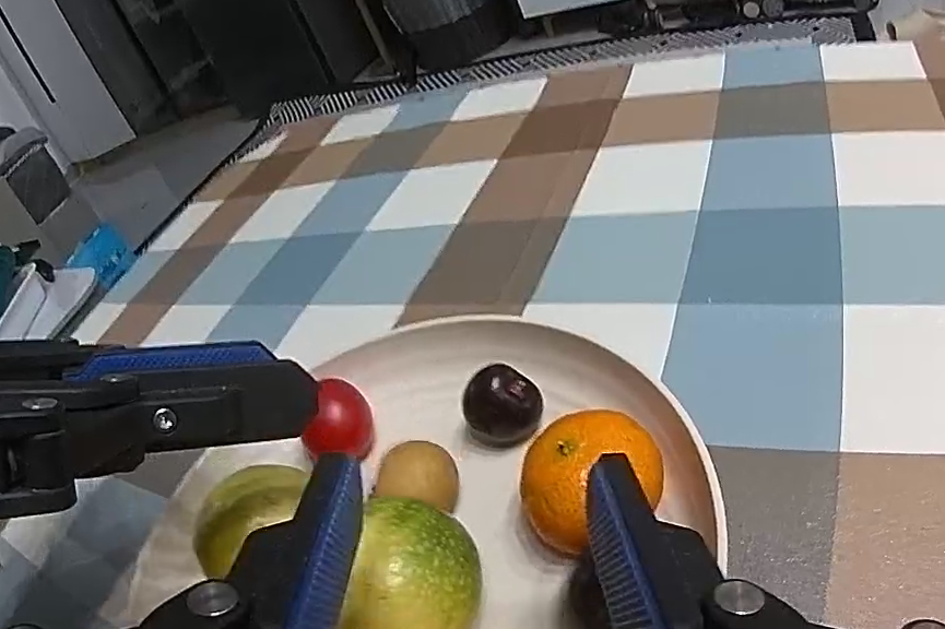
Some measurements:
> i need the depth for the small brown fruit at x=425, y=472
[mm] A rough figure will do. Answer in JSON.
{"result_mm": 205}
